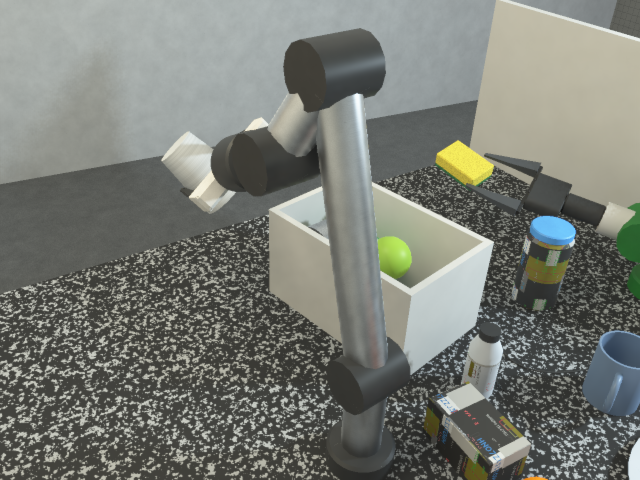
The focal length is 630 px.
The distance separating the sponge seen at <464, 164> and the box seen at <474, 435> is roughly 56 cm.
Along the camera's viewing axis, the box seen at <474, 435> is 79 cm out.
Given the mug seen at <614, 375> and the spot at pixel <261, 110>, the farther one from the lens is the spot at pixel <261, 110>.
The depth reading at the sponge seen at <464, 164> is 119 cm.
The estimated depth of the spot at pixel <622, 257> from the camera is 126 cm.
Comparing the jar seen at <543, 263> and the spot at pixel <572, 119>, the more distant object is the spot at pixel <572, 119>.
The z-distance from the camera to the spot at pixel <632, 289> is 115 cm.
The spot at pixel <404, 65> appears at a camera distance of 333 cm.
